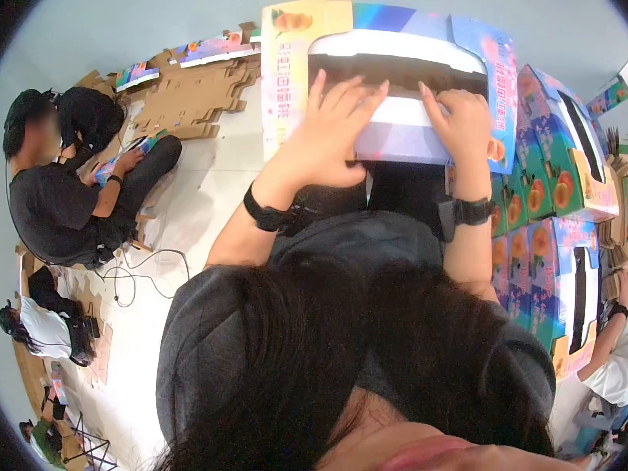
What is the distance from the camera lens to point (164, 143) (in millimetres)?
895

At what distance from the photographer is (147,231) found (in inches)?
38.46

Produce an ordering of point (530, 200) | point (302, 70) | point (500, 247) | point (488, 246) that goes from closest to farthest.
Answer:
point (302, 70) < point (488, 246) < point (530, 200) < point (500, 247)

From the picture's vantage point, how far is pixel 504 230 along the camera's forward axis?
534mm

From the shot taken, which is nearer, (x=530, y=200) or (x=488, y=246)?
(x=488, y=246)

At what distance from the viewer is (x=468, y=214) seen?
284 mm

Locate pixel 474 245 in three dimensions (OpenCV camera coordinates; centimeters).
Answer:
(23.3, 1.6, 29.4)

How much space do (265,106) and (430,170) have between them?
13.51 inches

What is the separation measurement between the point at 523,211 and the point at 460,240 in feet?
1.187

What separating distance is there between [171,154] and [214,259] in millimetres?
837

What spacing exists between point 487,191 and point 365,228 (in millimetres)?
210

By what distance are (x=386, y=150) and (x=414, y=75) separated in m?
0.168

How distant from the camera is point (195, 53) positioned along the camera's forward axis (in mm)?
1038

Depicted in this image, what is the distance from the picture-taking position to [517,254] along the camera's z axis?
458 millimetres

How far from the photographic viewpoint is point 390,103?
0.938ft

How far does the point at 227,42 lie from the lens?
0.987 metres

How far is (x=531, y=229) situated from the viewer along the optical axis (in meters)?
0.408

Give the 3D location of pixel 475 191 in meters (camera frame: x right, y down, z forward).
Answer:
(0.213, -0.059, 0.264)

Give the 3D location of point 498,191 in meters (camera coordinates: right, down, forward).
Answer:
(0.547, -0.129, 0.553)

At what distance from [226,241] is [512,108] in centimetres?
48.3

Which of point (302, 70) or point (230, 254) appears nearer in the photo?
point (302, 70)

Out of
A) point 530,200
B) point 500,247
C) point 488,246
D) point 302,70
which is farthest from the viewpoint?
point 500,247
